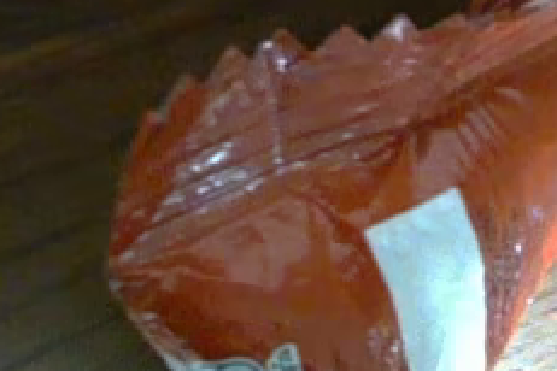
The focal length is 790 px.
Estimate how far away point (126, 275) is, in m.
0.062
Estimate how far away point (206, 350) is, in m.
0.062
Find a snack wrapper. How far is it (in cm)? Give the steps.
Position in the image: (353, 179)
Edge pixels: (144, 118), (531, 298)
Apparent span = √((531 - 144)² + (298 - 118)²) = 427 px
Actual span ≈ 3.8 cm
Distance from the camera = focal length · actual span / apparent span = 790 · 3.8 / 427 = 7.0 cm
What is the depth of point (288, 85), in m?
0.063
